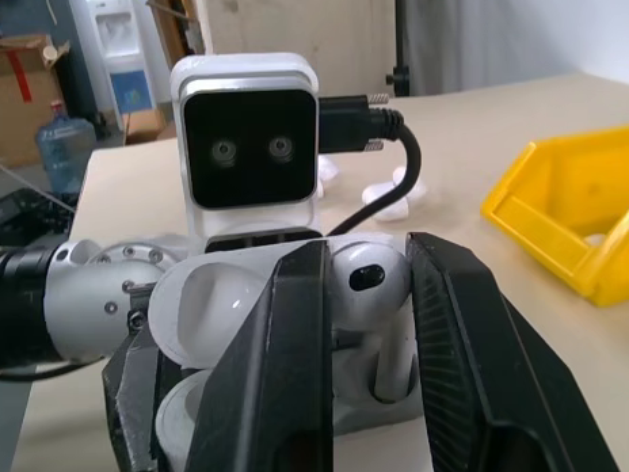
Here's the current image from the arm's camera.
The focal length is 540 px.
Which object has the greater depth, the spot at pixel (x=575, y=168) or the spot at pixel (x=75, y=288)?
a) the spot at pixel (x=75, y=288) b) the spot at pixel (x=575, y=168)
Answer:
b
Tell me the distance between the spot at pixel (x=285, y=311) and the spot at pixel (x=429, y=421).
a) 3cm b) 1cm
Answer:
a
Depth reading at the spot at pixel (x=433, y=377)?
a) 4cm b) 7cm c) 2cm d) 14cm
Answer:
b
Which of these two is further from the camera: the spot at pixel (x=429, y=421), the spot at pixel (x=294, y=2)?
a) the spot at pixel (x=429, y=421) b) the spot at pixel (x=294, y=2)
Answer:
b
